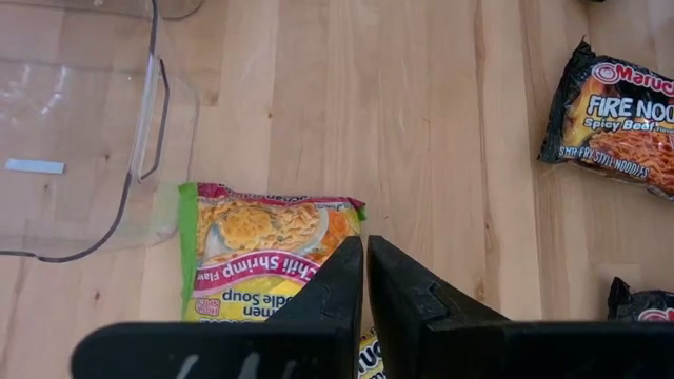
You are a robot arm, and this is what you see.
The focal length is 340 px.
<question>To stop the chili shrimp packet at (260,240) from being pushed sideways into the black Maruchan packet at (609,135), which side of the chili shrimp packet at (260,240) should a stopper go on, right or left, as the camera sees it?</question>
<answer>right</answer>
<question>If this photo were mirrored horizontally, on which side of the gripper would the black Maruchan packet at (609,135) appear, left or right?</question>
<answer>left</answer>
